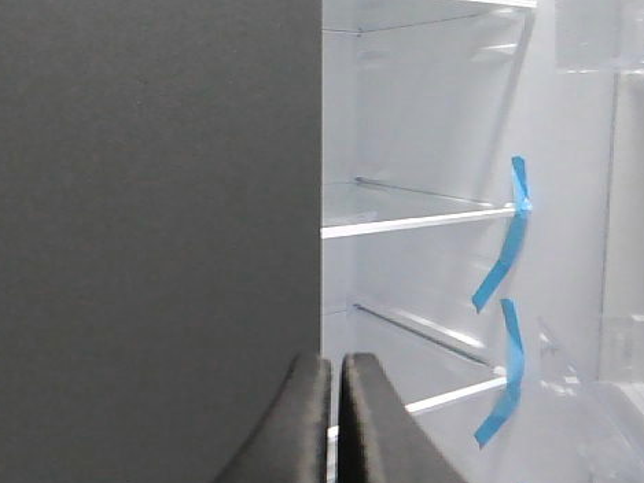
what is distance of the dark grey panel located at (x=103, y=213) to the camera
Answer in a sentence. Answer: It's 0.379 meters away.
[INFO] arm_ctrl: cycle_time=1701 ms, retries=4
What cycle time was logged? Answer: 1701 ms
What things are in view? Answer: Fridge interior, shelves, tape strips, dark panel, gripper fingers.
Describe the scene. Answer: A flat dark grey panel fills the left half of the view. To its right is a white, fridge-like interior with shelves and clear plastic parts, with strips of blue tape near the shelf edges. Dark gripper fingers reach up from the bottom of the photo.
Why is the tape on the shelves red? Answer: It isn't red; the tape is blue.
